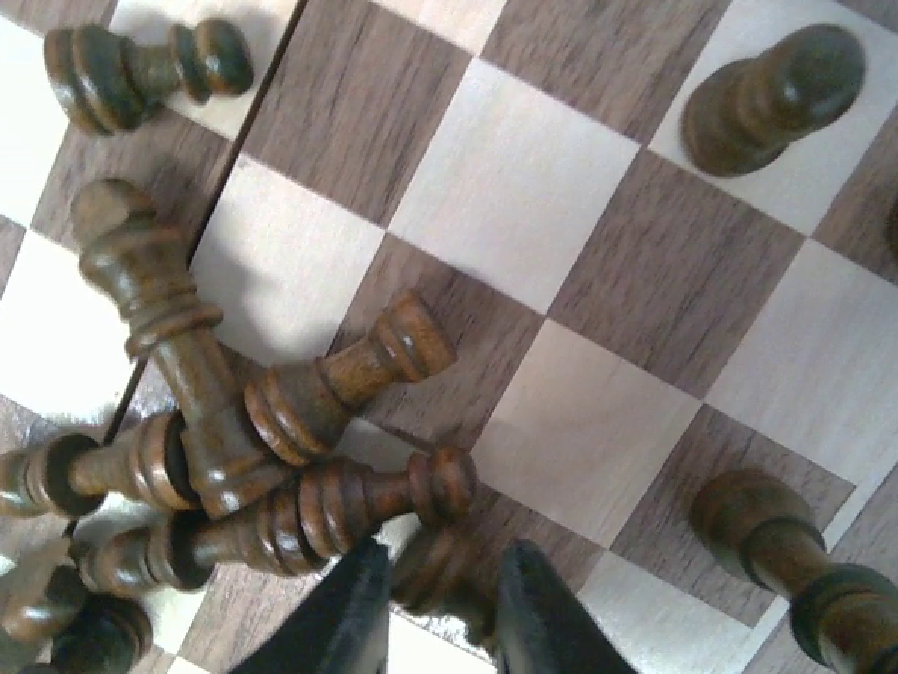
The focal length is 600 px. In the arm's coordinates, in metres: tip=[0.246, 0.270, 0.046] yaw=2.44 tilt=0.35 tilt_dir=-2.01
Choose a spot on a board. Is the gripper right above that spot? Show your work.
Board: pixel (565, 439)
Spot straight below the gripper: (452, 561)
Gap right in the image ≈ 0.019 m
Gap up in the image ≈ 0.018 m
Image right, in the arm's axes = (cos(yaw), sin(yaw)) = (cos(2.44), sin(2.44)) = (-0.764, 0.645)
Image up, in the arm's axes = (-sin(yaw), cos(yaw)) = (-0.645, -0.764)
Move = gap right × image right + gap up × image up = 0.019 × (-0.764, 0.645) + 0.018 × (-0.645, -0.764) = (-0.026, -0.001) m
Target = tip + move = (0.246, 0.270) + (-0.026, -0.001) = (0.220, 0.269) m
Length of the move = √((-0.026)² + (-0.001)²) = 0.026 m
Lined up (within 0.02 m)? 0.026 ≥ 0.02, so no
